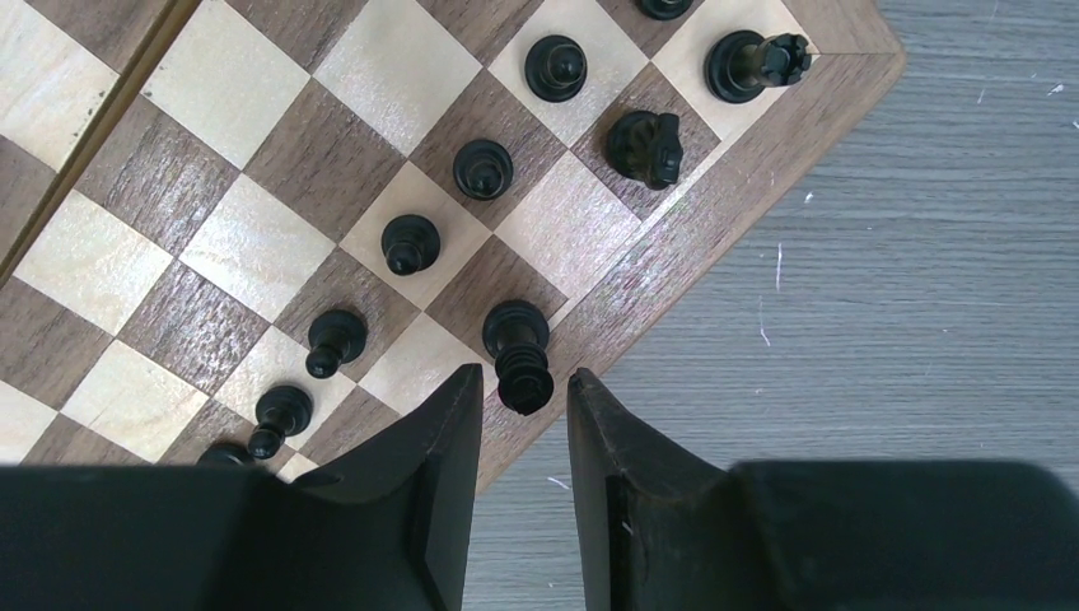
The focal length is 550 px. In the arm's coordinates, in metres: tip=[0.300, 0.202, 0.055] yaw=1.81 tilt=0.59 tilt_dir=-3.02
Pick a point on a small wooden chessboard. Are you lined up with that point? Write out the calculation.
Small wooden chessboard: at (230, 130)
Spot straight below the gripper: (521, 379)
Offset right in the picture ~ -0.073 m
Offset up in the picture ~ 0.065 m
Picture right, in the arm's axes = (cos(yaw), sin(yaw)) = (cos(1.81), sin(1.81)) = (-0.237, 0.972)
Picture up, in the arm's axes = (-sin(yaw), cos(yaw)) = (-0.972, -0.237)
Move = offset right * picture right + offset up * picture up = -0.073 * (-0.237, 0.972) + 0.065 * (-0.972, -0.237) = (-0.046, -0.086) m
Target = tip + move = (0.300, 0.202) + (-0.046, -0.086) = (0.254, 0.116) m
Length of the move = sqrt((-0.046)**2 + (-0.086)**2) = 0.098 m
Lined up (within 0.02 m)? 0.098 >= 0.02, so no
